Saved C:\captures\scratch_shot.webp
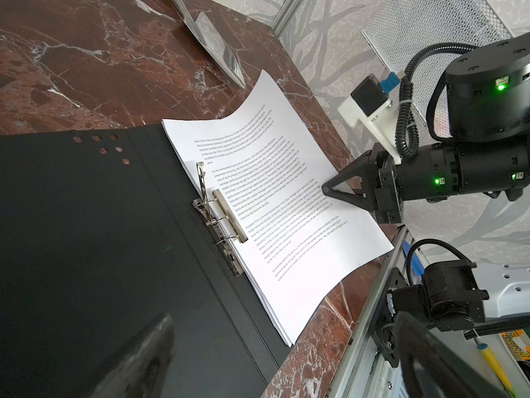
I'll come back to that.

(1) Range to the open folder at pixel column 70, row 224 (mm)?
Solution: 203 mm, roughly.
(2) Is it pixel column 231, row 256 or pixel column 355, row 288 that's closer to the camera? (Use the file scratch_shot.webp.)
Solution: Pixel column 231, row 256 is nearer.
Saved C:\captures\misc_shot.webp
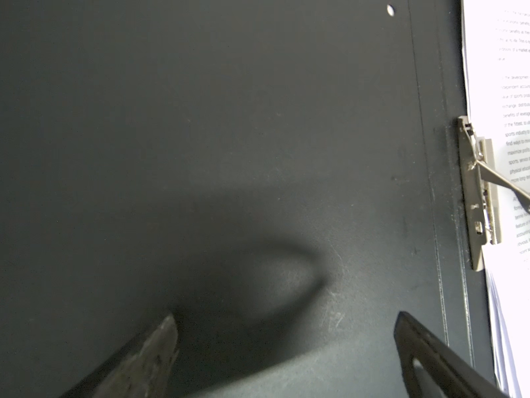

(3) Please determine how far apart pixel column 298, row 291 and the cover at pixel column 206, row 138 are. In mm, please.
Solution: Approximately 83 mm.
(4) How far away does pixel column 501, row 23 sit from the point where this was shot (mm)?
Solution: It's roughly 148 mm from the lens.
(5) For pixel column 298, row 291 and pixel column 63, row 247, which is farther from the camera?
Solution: Pixel column 298, row 291 lies farther out.
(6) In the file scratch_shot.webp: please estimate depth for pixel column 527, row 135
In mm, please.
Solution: It's 177 mm away.
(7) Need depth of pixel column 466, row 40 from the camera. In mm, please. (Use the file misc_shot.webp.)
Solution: About 138 mm.
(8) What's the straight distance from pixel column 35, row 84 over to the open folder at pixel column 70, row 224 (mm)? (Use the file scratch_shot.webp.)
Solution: Straight line: 143 mm.
